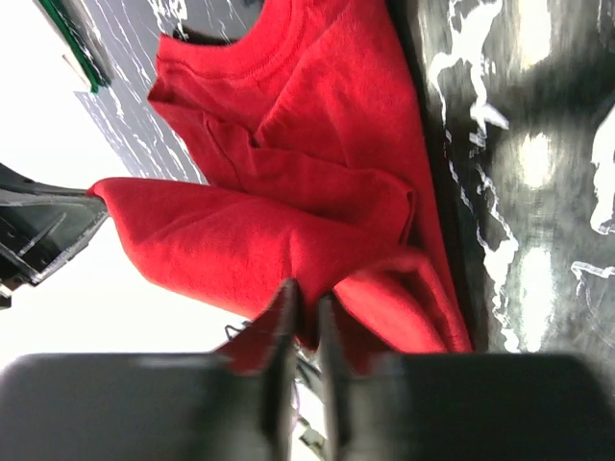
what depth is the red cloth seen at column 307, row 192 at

approx. 20.7 centimetres

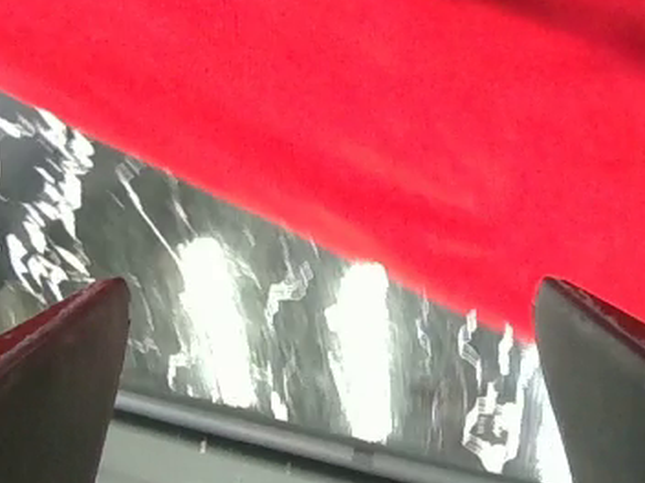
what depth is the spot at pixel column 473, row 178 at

approx. 24.3 centimetres

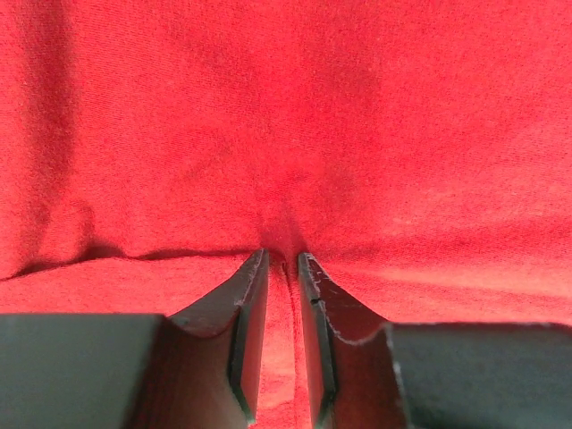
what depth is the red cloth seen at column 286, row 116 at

approx. 12.4 centimetres

